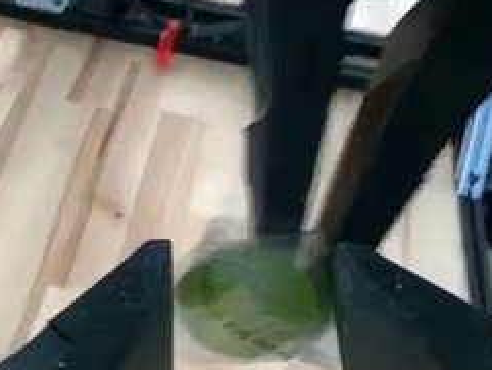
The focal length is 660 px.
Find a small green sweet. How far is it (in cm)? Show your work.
Location: (252, 301)
Endpoints: (196, 339), (304, 270)
Span in pixels = √((304 - 196)² + (339 - 270)²) = 128 px
Real span ≈ 2.1 cm
Depth = focal length · real span / span in pixels = 660 · 2.1 / 128 = 10.8 cm
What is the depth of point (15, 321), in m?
0.459
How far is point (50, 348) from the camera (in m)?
0.069
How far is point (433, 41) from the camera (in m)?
0.111
